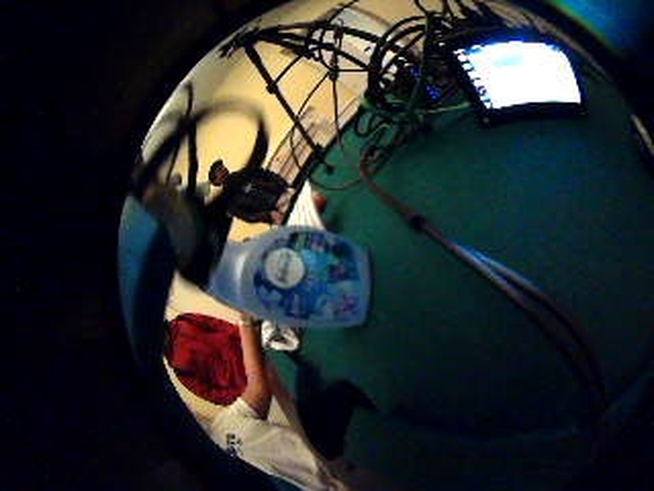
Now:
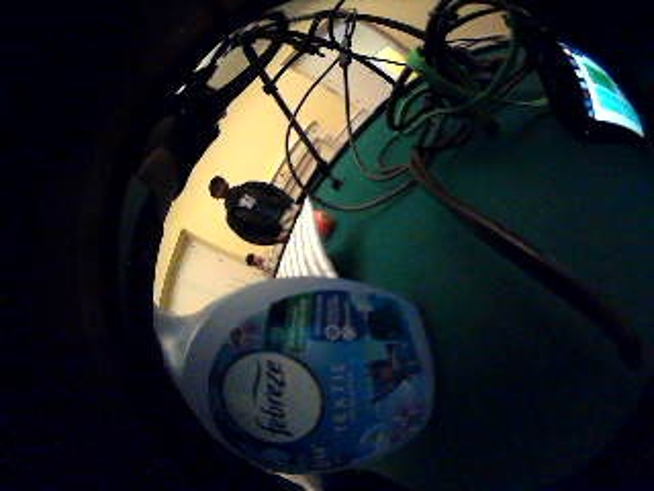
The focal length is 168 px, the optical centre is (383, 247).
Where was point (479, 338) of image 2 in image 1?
[395, 252]
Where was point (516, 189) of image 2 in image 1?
[428, 169]
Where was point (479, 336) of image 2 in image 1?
[395, 251]
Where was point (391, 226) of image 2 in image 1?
[361, 198]
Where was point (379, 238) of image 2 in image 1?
[354, 206]
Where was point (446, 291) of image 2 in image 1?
[383, 230]
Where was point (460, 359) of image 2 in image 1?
[386, 266]
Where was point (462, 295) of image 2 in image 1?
[390, 231]
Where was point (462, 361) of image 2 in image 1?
[387, 267]
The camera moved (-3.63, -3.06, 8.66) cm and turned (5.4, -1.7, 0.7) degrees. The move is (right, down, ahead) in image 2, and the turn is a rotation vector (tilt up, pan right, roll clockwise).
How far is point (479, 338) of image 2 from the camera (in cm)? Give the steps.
In image 1: (395, 252)
Lens distortion: too large to triangulate
Estimated depth ≈ 7.4 cm
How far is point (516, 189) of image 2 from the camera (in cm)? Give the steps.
In image 1: (428, 169)
Lens distortion: too large to triangulate
Estimated depth ≈ 8.5 cm
